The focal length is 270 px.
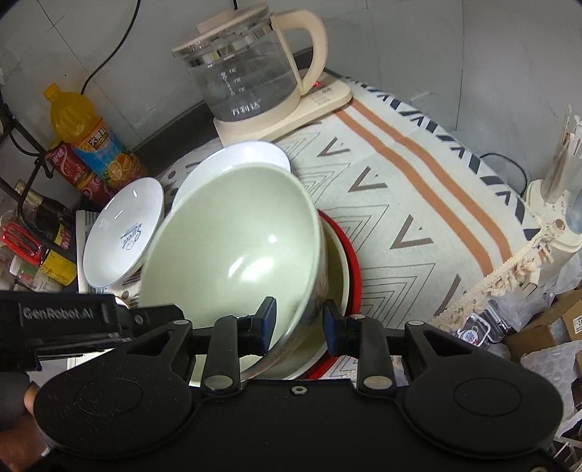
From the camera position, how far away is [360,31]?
0.480 meters

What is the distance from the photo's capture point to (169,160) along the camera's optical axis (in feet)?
1.505

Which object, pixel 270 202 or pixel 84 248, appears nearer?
pixel 270 202

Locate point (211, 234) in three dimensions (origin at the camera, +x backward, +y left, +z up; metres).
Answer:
(-0.196, 0.065, 0.004)

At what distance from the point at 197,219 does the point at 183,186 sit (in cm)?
20.3

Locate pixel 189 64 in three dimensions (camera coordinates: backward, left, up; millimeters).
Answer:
(-293, 150, 241)

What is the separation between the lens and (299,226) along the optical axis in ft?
0.579

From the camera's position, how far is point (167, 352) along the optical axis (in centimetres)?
6.6

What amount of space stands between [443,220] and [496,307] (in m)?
0.558

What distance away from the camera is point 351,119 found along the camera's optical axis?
0.376 metres

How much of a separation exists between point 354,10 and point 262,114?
0.384 metres

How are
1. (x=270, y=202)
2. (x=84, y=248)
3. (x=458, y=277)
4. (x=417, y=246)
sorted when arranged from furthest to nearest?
(x=84, y=248)
(x=417, y=246)
(x=458, y=277)
(x=270, y=202)

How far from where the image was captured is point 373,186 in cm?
29.9

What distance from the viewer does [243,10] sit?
265mm

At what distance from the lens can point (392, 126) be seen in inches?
13.58

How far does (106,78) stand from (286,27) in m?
0.338

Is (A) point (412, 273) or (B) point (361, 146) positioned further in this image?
(B) point (361, 146)

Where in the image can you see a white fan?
[557, 203]
